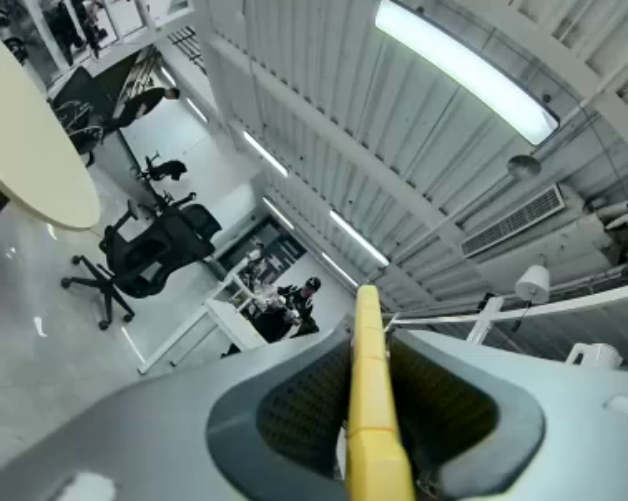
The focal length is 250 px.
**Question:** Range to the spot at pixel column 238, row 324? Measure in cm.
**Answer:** 193.0 cm

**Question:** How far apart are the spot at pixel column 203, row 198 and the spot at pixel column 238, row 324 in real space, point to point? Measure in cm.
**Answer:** 416.0 cm

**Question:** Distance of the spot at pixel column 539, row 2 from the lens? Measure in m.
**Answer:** 0.538 m

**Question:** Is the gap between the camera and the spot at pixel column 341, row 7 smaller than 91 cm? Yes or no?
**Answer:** No

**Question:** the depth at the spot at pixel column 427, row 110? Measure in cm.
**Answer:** 162.6 cm

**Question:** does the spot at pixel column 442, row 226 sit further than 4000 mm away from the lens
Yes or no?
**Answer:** No

